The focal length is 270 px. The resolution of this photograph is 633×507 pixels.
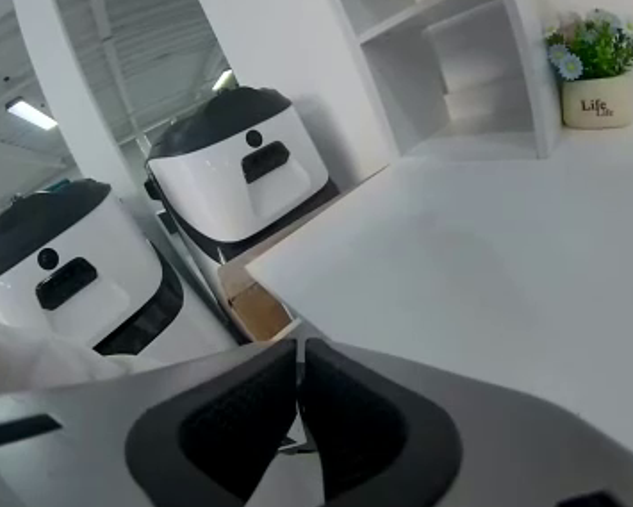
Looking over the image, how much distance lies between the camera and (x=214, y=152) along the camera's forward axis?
68.2cm

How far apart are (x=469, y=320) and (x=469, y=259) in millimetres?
71

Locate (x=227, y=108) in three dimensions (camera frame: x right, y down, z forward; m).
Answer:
(-0.258, -0.416, 0.681)

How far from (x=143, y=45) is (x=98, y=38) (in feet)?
2.928

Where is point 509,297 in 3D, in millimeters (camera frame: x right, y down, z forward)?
(151, 38, 190)

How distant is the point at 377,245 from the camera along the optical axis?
1.067ft

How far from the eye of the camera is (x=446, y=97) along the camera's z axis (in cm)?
54.7

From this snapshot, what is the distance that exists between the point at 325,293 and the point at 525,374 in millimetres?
196

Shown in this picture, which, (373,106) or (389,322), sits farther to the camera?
(373,106)

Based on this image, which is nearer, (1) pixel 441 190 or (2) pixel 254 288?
(1) pixel 441 190

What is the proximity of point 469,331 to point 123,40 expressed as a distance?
370.1cm

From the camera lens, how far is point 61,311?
1.719ft

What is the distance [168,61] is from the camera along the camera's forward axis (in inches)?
122.01

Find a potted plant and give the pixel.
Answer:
[596, 68]

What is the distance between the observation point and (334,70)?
77.1 centimetres

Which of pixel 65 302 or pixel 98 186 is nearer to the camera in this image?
pixel 65 302

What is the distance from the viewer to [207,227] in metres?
0.763

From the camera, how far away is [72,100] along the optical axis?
89.5 centimetres
